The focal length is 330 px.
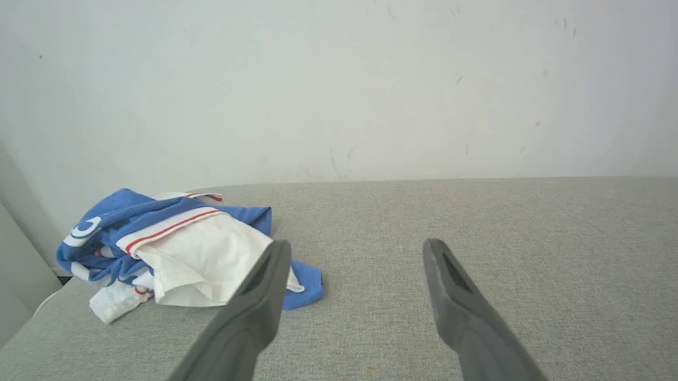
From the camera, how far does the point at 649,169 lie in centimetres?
60.0

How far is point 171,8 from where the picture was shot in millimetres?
577

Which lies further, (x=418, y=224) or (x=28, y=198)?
(x=28, y=198)

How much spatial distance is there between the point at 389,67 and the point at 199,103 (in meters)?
0.364

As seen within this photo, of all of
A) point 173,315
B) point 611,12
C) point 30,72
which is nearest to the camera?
point 173,315

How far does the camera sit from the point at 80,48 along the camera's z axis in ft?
2.059

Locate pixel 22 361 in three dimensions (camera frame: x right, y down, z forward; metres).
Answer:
(-0.280, 0.151, 0.293)

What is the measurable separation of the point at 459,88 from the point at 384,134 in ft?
0.524

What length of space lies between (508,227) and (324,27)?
0.434 meters

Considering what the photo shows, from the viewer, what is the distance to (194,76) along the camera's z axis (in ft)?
2.066

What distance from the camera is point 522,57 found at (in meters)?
0.540

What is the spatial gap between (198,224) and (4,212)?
0.823 m

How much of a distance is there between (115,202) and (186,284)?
13.1cm

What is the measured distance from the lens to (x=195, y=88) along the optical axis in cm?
64.0

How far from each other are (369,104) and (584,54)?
0.378m

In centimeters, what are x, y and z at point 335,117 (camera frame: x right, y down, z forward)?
(-0.7, -13.7, 63.5)

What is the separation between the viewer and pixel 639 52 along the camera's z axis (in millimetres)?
508

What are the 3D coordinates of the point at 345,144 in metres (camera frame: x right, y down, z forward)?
(0.014, -0.089, 0.661)

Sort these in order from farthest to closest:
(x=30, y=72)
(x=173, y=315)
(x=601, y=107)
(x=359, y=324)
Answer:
(x=30, y=72)
(x=601, y=107)
(x=173, y=315)
(x=359, y=324)

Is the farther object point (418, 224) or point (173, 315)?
point (418, 224)

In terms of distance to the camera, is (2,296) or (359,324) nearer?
(359,324)

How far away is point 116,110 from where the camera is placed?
0.682 m

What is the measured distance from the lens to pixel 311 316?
275 mm
